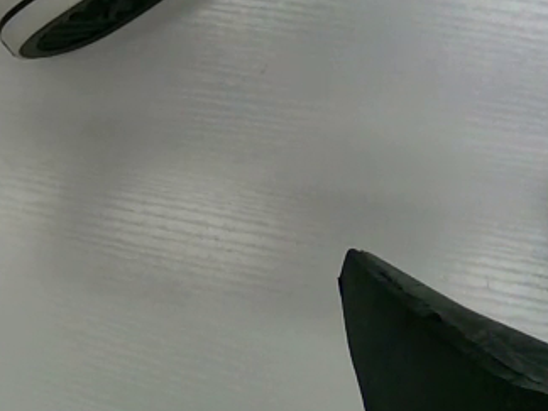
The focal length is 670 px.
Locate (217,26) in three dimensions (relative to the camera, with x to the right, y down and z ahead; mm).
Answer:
(-24, -75, 277)

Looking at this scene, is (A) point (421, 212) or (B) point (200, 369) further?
(B) point (200, 369)

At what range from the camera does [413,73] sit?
0.884 ft

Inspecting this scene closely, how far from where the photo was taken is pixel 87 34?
26.8cm

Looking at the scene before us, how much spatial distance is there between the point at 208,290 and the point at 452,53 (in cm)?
14.4

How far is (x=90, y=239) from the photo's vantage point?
0.313 m

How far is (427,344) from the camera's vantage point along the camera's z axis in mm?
105

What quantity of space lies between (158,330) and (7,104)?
130 mm

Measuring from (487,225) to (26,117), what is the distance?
0.207 metres

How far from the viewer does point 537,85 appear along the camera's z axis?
26.3 cm

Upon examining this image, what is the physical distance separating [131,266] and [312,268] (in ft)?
0.278

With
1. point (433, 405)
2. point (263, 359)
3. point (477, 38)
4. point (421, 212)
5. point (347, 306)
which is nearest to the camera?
point (433, 405)

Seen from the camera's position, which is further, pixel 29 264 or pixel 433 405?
pixel 29 264

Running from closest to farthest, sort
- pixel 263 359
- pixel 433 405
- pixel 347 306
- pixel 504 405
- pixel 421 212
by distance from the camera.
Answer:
pixel 504 405 < pixel 433 405 < pixel 347 306 < pixel 421 212 < pixel 263 359

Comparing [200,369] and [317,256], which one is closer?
[317,256]

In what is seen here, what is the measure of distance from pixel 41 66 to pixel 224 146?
93mm

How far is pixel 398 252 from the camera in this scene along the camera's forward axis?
28.9cm

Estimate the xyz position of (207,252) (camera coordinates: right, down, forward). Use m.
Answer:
(-0.031, 0.021, 0.304)

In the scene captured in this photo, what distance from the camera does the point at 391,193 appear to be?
283 millimetres

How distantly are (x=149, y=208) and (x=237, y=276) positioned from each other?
0.050 m

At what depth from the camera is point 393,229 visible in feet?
0.939

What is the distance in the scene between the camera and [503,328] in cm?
10.4

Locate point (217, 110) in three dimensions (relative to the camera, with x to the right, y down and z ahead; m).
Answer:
(-0.025, -0.041, 0.286)
